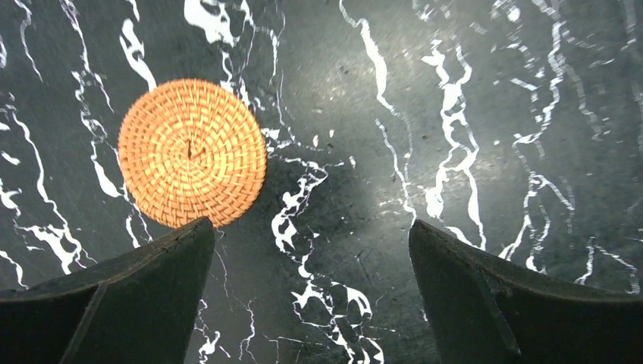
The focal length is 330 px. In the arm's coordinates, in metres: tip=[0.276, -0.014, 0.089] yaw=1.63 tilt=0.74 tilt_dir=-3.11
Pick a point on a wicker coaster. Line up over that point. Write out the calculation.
Wicker coaster: at (190, 138)
Where the gripper would land: (309, 195)
Offset right in the picture ≈ -0.077 m
Offset up in the picture ≈ 0.039 m
Picture right, in the arm's axes = (cos(yaw), sin(yaw)) = (cos(1.63), sin(1.63)) = (-0.059, 0.998)
Picture up, in the arm's axes = (-sin(yaw), cos(yaw)) = (-0.998, -0.059)
Move = offset right × picture right + offset up × picture up = -0.077 × (-0.059, 0.998) + 0.039 × (-0.998, -0.059) = (-0.034, -0.079) m
Goal = tip + move = (0.276, -0.014) + (-0.034, -0.079) = (0.242, -0.093) m
Length of the move = √((-0.034)² + (-0.079)²) = 0.086 m
Lined up before the move (within 0.02 m)? 0.086 ≥ 0.02, so no
